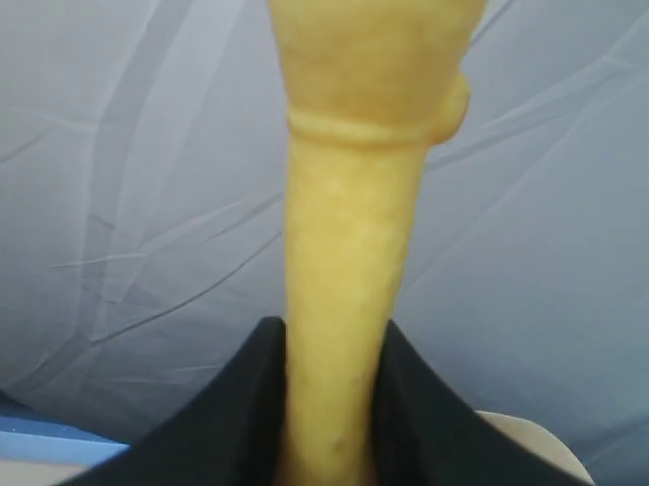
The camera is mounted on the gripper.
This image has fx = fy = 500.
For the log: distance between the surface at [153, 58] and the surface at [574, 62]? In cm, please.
28.3 centimetres
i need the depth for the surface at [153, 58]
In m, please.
0.321 metres
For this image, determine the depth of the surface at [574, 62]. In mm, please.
348 millimetres
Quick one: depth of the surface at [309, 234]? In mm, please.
83 millimetres
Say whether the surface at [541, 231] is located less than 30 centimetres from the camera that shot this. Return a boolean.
false
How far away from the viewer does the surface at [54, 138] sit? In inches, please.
14.2 inches
